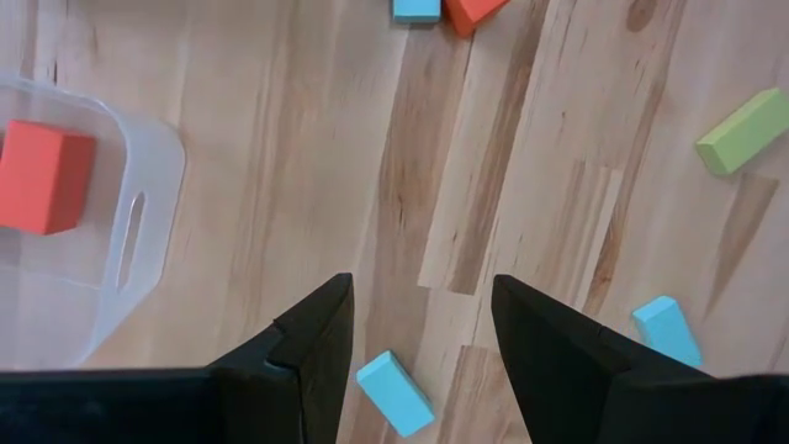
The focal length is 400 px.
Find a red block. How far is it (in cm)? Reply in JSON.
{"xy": [43, 175], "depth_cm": 22.5}
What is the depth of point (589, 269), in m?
0.30
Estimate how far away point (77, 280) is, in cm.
26.9
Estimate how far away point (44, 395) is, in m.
0.04
